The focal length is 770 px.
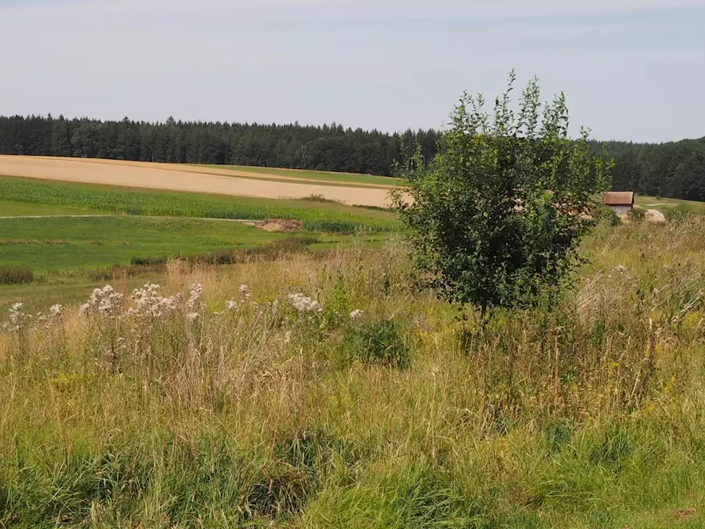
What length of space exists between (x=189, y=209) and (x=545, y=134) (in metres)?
57.5

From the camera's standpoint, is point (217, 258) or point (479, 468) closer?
point (479, 468)

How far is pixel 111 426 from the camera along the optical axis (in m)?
5.74

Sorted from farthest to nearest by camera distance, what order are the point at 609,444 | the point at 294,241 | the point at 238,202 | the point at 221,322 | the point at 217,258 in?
the point at 238,202
the point at 294,241
the point at 217,258
the point at 221,322
the point at 609,444

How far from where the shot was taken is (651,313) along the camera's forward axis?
31.5ft

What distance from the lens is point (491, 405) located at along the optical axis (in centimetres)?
663

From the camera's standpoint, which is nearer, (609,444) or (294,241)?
(609,444)

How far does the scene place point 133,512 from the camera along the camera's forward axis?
4866mm

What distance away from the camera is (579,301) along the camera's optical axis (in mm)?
9979

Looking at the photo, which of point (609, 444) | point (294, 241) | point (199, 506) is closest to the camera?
point (199, 506)

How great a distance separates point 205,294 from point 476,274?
25.1ft

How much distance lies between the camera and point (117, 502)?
495 centimetres

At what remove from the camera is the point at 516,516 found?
5.20 meters

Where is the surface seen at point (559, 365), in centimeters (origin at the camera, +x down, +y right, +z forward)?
(96, 197, 728)

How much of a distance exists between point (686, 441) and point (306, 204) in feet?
229

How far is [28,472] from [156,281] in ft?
60.7

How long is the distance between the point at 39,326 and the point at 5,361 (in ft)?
5.40

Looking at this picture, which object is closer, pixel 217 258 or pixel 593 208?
pixel 593 208

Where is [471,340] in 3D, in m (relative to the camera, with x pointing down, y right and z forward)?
(0.86, 1.34, 8.63)

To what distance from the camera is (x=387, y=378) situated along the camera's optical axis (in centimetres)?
742

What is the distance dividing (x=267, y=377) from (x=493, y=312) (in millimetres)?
3187

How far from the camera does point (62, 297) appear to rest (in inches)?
892

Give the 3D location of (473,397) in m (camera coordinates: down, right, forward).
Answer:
(1.17, 1.06, 6.73)
